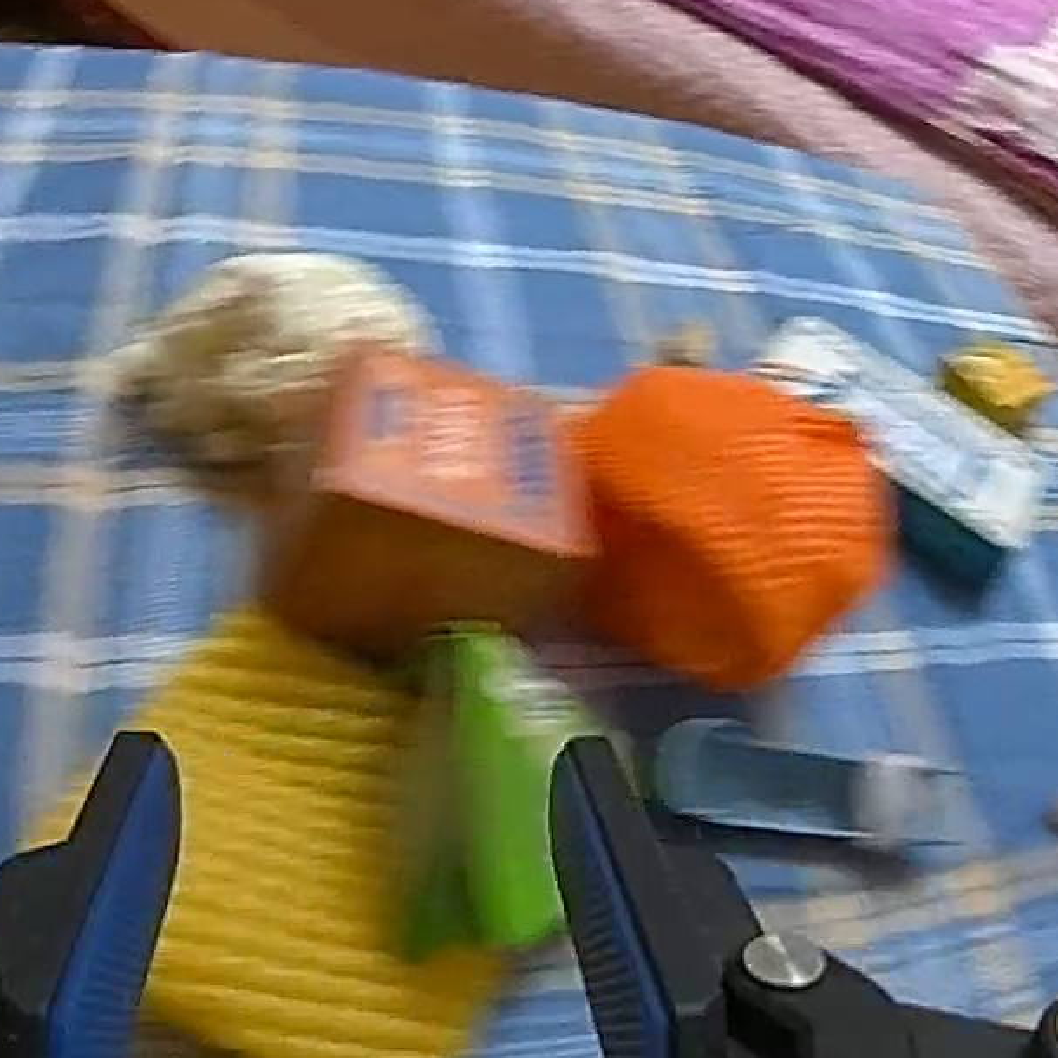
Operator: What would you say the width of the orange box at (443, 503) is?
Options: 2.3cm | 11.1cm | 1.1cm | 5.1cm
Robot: 5.1cm
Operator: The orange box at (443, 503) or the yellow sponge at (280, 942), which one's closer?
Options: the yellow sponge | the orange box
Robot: the yellow sponge
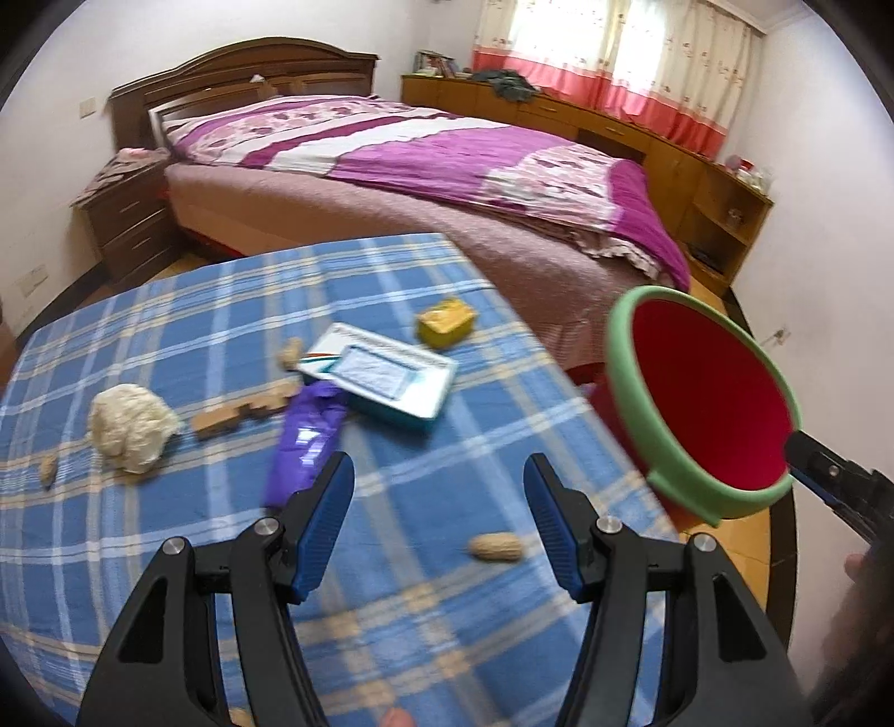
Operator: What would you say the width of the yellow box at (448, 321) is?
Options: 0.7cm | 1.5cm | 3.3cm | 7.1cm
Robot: 3.3cm
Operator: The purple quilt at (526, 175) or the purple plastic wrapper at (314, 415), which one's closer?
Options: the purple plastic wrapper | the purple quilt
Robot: the purple plastic wrapper
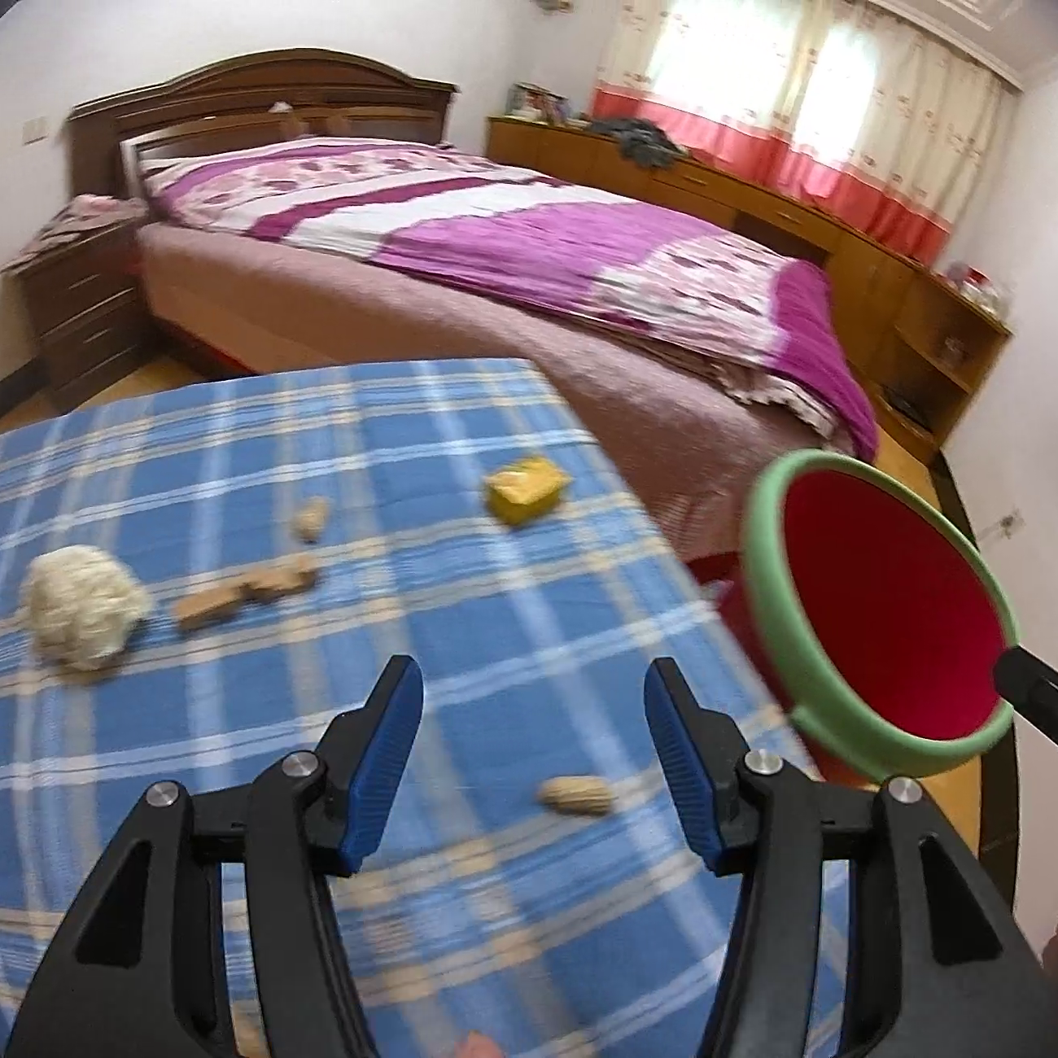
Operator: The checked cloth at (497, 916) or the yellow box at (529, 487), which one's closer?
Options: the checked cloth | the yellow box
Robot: the checked cloth
